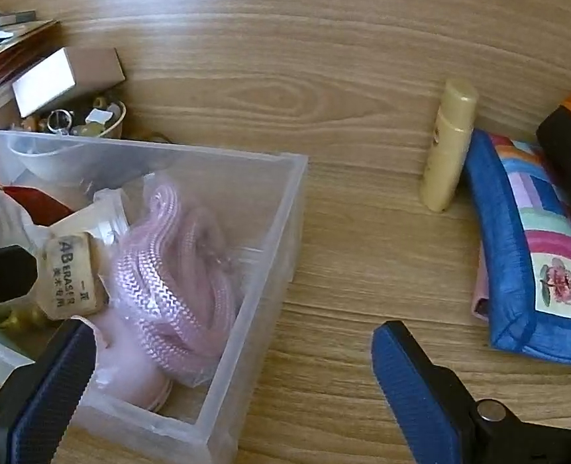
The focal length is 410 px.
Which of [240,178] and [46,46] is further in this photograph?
[46,46]

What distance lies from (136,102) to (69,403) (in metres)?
0.323

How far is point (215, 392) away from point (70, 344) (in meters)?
0.049

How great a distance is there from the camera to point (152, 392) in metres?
0.169

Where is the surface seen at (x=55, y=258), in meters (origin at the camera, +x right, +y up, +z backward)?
(-0.110, -0.013, -0.176)

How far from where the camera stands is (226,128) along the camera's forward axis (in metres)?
0.354

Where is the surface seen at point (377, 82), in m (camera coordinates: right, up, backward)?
(0.075, 0.117, -0.306)

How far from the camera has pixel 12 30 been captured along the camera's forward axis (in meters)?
0.254

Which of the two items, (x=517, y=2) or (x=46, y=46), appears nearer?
(x=517, y=2)

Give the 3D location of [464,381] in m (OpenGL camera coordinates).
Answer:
(0.104, -0.085, -0.209)

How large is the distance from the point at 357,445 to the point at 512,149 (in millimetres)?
225

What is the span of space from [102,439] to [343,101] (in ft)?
0.964

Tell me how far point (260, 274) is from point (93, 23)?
11.60 inches

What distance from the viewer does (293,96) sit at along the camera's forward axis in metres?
0.327

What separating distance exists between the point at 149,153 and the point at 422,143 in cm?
22.3

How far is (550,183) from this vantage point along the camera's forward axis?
237mm

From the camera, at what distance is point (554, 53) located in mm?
253

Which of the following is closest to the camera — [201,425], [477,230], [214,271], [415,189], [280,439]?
[201,425]

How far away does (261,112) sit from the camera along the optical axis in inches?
13.41

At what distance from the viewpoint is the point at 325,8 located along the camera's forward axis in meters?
0.276

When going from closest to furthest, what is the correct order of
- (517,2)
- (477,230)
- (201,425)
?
(201,425)
(517,2)
(477,230)

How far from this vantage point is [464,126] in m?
0.261

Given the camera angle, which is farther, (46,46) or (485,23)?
(46,46)
